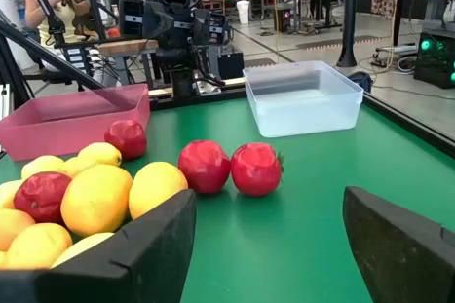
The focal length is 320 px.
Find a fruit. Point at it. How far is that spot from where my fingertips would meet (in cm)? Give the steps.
Where the fingertips would meet: pixel (265, 204), depth ~ 10.9 cm
Fruit: pixel (203, 159), depth ~ 40.8 cm
Forward = object depth - fingertip depth = 40.8 - 10.9 = 29.9 cm
Right of the fingertips ~ -5.1 cm
Down from the fingertips ~ -0.6 cm
Total distance = sqrt(forward**2 + right**2 + down**2) = sqrt(29.9**2 + (-5.1)**2 + (-0.6)**2) = 30.3 cm
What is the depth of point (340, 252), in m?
0.33
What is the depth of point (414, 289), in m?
0.07
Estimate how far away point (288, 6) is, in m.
4.87
